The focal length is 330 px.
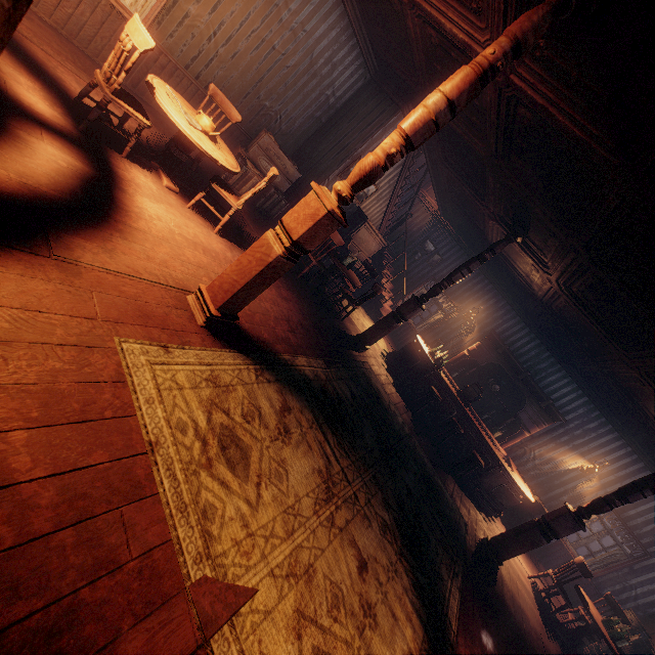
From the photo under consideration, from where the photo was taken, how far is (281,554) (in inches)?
89.0

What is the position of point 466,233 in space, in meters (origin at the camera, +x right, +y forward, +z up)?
(4.38, 10.34, 2.96)

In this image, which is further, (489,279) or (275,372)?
(489,279)

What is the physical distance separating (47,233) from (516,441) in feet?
37.2

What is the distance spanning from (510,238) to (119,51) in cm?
641

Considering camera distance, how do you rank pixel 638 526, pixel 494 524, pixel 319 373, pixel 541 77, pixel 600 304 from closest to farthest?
pixel 541 77
pixel 319 373
pixel 600 304
pixel 494 524
pixel 638 526

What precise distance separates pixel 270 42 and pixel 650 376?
8.85 meters

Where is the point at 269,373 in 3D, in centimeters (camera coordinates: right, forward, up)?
(-63, 355, -49)

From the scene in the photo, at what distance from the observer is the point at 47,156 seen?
2832 mm

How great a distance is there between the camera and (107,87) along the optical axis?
3.38 meters

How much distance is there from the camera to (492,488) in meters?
7.77

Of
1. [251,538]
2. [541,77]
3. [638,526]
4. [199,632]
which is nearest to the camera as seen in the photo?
[199,632]

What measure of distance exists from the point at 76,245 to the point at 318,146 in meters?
6.87

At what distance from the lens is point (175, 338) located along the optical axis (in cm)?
275

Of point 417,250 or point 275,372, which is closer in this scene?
point 275,372

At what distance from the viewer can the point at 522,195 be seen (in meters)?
5.28

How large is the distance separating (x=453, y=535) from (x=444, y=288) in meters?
4.36

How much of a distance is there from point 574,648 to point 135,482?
9.25m

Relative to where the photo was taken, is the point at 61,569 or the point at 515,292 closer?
the point at 61,569

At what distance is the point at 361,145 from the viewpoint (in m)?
7.46

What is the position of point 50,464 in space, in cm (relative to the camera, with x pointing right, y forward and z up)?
(-131, 155, -64)

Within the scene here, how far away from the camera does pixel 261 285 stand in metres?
3.12

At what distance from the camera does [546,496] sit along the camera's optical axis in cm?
956
